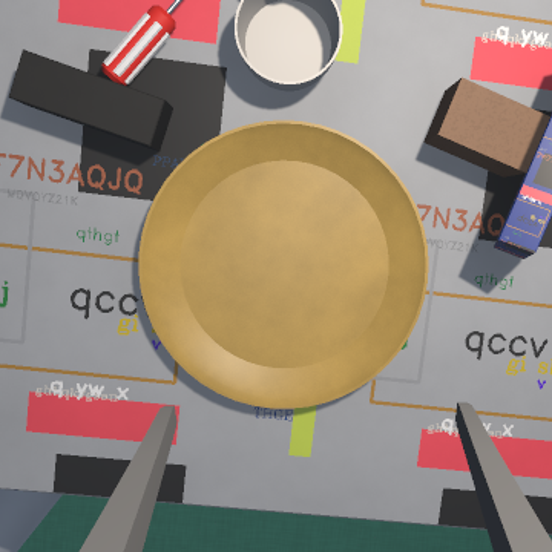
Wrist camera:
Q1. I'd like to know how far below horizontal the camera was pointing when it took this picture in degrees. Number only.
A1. 84

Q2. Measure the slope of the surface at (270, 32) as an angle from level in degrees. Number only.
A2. 0

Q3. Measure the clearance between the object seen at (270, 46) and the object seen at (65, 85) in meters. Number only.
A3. 0.06

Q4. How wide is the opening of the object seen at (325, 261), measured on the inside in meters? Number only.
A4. 0.20

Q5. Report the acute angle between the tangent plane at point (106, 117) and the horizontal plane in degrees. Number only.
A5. 0

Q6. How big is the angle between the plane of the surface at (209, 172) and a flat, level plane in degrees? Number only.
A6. 29

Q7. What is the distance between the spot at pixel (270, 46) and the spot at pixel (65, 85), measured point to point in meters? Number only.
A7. 0.14

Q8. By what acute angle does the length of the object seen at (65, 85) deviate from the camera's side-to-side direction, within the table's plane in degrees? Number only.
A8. 19

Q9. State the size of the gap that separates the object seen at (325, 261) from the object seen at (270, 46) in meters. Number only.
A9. 0.02

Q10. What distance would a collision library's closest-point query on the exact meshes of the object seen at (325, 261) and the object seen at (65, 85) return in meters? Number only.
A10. 0.02

